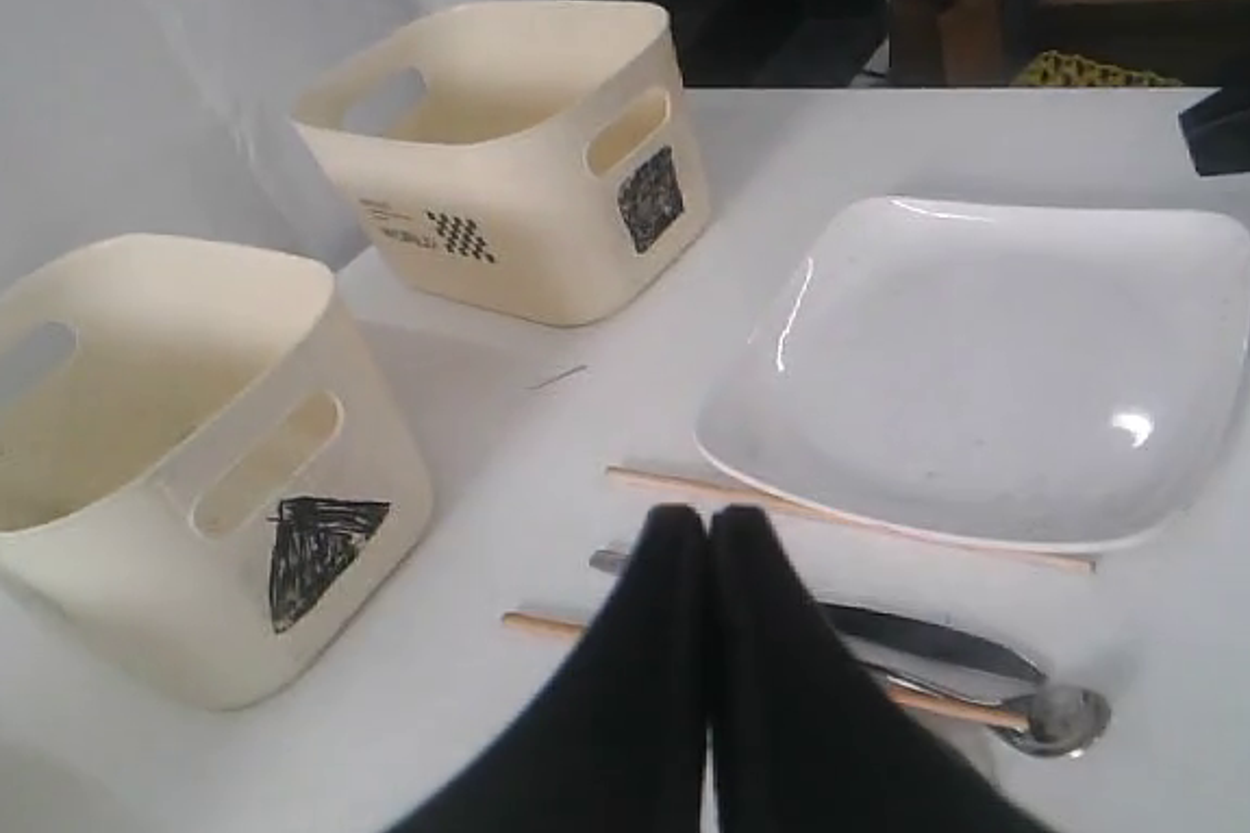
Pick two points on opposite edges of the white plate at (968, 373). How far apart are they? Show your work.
Actual span ≈ 23.7 cm
Edge pixels: (734, 364), (1238, 386)
Span in pixels = √((1238 − 734)² + (386 − 364)²) = 504 px
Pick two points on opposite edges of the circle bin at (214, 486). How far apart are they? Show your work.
Actual span ≈ 22.3 cm
Edge pixels: (215, 244), (215, 707)
Span in pixels = 707 − 244 = 463 px
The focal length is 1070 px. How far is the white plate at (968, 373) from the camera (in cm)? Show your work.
Depth = focal length × actual span / span in pixels = 1070 × 23.7 / 504 = 50.3 cm
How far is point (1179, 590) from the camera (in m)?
0.416
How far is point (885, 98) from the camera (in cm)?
81.6
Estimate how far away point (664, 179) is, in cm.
66.4
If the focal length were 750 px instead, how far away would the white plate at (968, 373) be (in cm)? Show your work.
Depth = focal length × actual span / span in pixels = 750 × 23.7 / 504 = 35.3 cm
